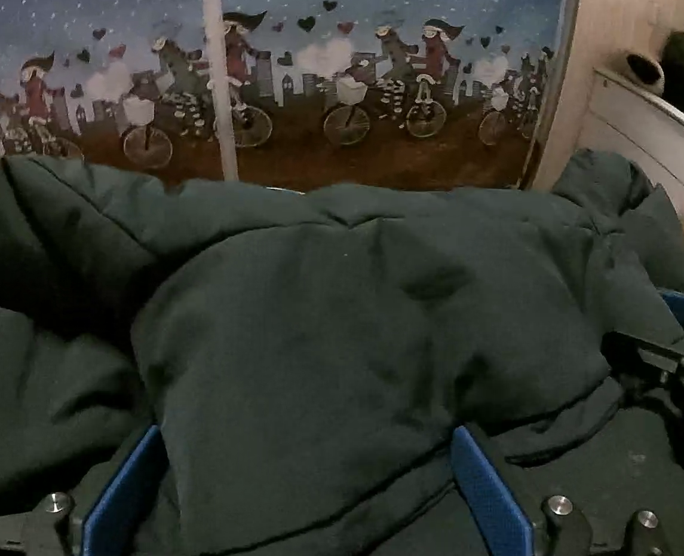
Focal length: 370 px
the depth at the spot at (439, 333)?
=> approx. 10.6cm
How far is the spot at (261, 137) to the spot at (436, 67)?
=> approx. 36.7cm
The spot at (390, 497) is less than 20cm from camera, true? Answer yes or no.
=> yes
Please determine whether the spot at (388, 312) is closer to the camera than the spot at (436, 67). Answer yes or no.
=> yes
